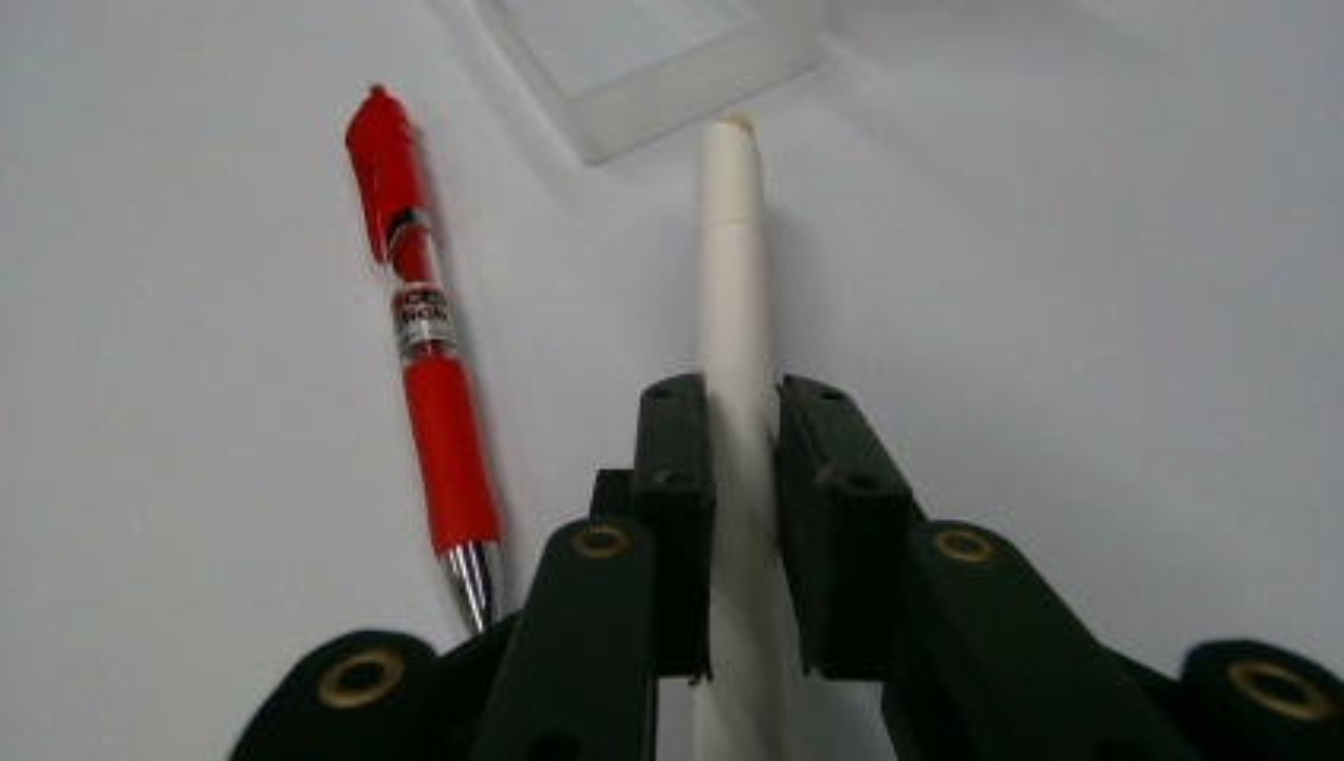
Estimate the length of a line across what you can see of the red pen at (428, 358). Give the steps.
Real size ≈ 1.1 cm
Edge pixels: (403, 364), (459, 352)
Apparent size = √((459 − 403)² + (364 − 352)²) = 57 px
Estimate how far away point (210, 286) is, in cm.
16.2
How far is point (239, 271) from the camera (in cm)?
16.4
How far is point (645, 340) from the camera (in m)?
0.142
